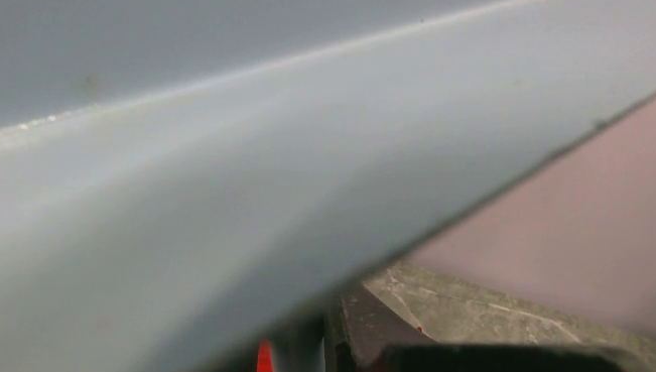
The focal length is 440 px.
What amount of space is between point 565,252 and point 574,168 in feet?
0.441

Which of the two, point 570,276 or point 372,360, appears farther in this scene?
point 570,276

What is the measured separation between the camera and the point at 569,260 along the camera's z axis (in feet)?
2.167

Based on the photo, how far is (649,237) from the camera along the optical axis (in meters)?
0.588

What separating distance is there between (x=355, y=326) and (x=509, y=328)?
63.0cm

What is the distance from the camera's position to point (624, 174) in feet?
1.900

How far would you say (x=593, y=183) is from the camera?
0.605 meters

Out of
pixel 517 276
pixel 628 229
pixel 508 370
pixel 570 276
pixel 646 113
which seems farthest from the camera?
pixel 517 276

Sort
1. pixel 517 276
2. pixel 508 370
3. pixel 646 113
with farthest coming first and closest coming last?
pixel 517 276 → pixel 646 113 → pixel 508 370

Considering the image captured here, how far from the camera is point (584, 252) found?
25.35 inches

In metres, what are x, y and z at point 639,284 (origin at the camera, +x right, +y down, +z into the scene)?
(0.439, 0.140, 0.618)

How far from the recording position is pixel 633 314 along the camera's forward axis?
25.03 inches

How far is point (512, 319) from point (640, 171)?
0.262 meters

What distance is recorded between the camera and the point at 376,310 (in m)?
0.090

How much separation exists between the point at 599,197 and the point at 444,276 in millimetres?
264

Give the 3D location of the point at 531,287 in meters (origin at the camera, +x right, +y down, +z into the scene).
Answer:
(0.329, 0.165, 0.707)

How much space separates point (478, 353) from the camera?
0.034 m

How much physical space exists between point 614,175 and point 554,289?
0.207 m

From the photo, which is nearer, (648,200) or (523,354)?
(523,354)

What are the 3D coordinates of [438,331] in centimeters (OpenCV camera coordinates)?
(16.0, 21.1, 62.9)

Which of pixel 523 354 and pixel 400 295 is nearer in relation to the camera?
pixel 523 354

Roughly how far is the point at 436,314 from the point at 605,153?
0.321 m

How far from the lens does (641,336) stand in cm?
60.3
